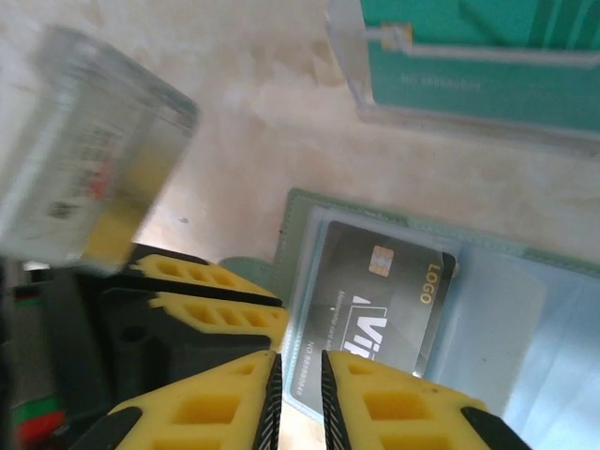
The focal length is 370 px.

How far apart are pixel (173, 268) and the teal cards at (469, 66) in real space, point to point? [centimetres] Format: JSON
{"result_cm": 12.3}
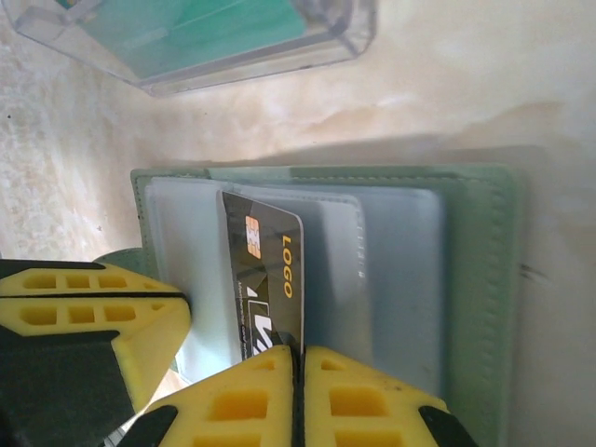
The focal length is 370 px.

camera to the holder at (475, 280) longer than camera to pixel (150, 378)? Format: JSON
{"result": false}
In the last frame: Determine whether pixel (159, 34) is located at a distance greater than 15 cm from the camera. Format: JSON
{"result": false}
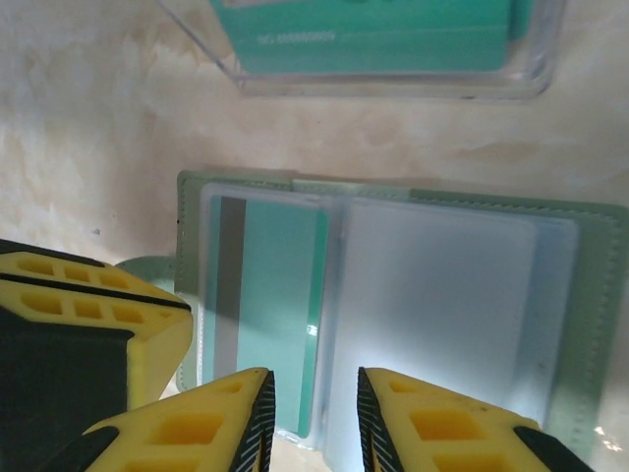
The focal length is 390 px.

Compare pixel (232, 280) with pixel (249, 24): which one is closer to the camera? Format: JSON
{"result": "pixel (249, 24)"}
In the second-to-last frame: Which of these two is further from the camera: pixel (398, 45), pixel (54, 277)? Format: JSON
{"result": "pixel (54, 277)"}
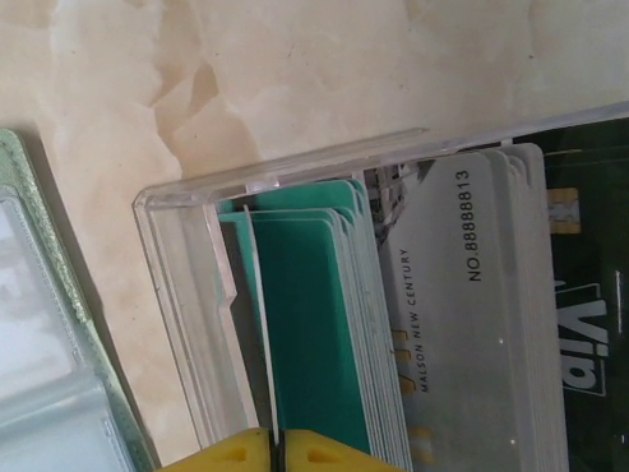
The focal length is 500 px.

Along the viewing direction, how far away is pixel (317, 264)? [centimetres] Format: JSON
{"result_cm": 11.1}
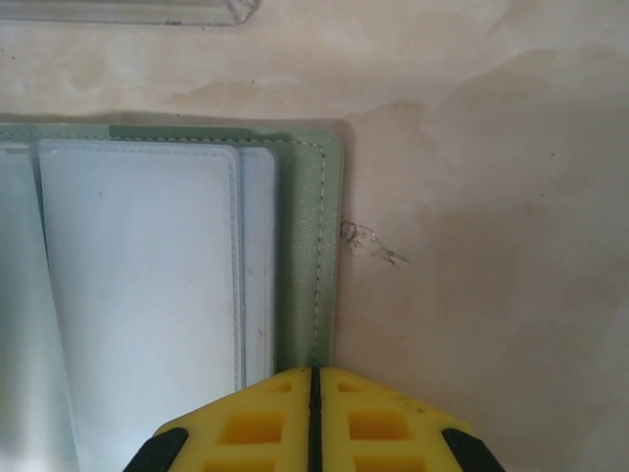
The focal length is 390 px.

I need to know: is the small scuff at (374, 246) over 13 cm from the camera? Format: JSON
{"result": false}
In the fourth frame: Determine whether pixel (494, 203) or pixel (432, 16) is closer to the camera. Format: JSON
{"result": "pixel (494, 203)"}
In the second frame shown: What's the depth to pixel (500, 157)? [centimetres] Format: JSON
{"result_cm": 7.1}
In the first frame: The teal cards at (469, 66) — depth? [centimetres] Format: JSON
{"result_cm": 11.7}
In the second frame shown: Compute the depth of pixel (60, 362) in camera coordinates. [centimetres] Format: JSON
{"result_cm": 10.6}
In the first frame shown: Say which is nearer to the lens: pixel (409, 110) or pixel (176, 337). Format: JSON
{"result": "pixel (176, 337)"}
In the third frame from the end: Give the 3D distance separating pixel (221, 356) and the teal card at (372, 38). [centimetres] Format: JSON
{"result_cm": 13.3}
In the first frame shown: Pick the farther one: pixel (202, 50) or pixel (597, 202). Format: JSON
{"result": "pixel (202, 50)"}
